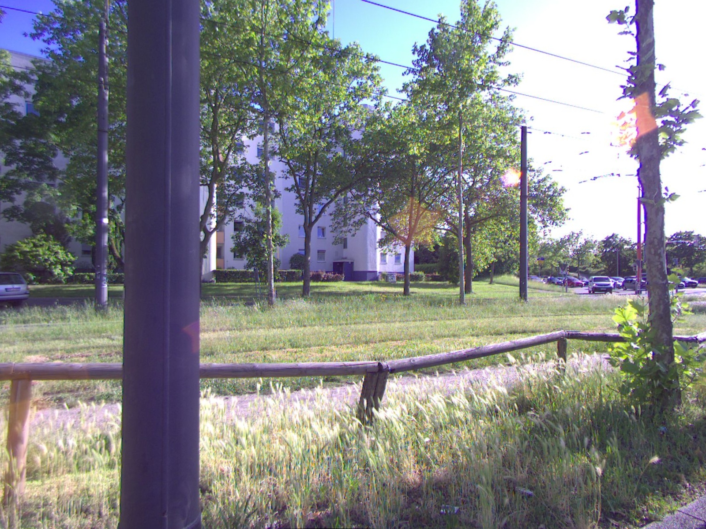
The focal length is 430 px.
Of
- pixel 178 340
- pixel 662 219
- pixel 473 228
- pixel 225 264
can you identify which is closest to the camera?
pixel 662 219

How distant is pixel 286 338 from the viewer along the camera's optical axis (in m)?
8.40

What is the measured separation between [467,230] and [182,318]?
29.6 m

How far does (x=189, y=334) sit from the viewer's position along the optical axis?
8.28 m

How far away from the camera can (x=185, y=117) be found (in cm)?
193

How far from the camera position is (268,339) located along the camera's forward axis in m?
8.19

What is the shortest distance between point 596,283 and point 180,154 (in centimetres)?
5474

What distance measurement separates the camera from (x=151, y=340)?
24.4 feet

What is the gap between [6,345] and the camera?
24.0 ft

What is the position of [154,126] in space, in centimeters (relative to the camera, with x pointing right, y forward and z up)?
(-83, 178, 55)

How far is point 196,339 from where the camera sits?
7.99m

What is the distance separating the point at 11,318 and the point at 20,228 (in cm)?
3049

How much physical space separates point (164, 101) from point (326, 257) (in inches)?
2034

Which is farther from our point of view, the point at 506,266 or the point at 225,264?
the point at 506,266

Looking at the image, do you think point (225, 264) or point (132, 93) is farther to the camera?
point (225, 264)

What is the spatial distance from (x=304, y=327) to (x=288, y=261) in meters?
40.6

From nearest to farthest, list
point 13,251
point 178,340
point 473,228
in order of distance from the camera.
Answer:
point 178,340, point 13,251, point 473,228

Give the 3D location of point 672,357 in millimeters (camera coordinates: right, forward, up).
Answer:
(3240, 4555, -911)

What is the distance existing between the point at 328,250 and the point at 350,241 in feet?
9.73

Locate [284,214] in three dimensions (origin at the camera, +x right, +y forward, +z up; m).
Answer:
(-7.95, 49.92, 5.58)

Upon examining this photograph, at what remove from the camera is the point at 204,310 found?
13481mm

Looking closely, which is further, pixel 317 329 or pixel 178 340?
pixel 317 329

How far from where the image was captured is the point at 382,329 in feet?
32.0
